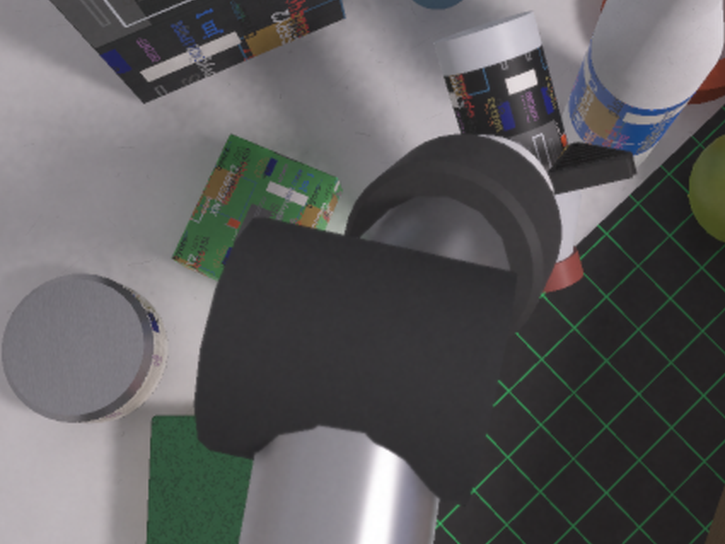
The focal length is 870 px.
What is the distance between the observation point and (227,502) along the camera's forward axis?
48.3 centimetres

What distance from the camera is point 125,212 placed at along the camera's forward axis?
55.8 cm

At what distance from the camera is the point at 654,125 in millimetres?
445

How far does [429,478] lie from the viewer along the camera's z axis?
0.709 ft

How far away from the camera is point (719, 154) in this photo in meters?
0.48

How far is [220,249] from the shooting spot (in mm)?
518

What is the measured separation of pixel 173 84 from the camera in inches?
22.05

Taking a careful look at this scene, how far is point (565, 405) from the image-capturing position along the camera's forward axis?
1.673 feet

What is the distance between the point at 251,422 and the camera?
0.712 feet
